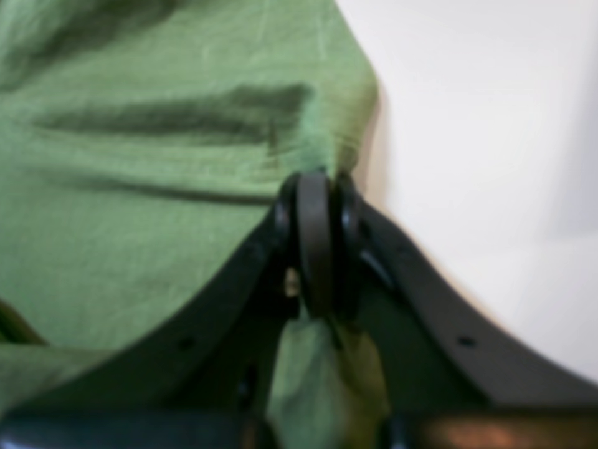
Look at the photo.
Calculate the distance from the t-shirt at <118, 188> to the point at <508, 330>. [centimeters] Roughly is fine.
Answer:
15 centimeters
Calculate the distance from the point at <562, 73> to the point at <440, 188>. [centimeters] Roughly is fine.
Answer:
6 centimeters
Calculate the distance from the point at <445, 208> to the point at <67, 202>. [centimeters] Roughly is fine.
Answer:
14 centimeters
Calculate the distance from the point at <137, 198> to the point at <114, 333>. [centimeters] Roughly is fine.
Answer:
5 centimeters
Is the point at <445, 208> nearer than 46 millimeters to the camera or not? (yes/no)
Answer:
No
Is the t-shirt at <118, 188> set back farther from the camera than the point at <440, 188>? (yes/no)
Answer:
Yes
